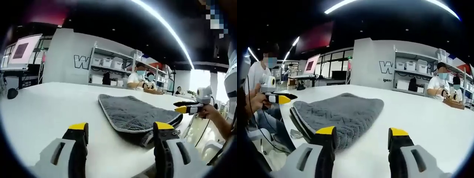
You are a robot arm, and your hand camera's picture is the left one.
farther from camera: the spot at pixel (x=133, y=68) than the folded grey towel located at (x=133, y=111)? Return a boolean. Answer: True
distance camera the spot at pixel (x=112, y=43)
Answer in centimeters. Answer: 291.9 cm.
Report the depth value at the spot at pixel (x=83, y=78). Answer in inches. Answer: 48.0 in.
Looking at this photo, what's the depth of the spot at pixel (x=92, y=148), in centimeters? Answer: 9.7 cm.
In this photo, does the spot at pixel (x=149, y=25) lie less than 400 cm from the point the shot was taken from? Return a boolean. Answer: True
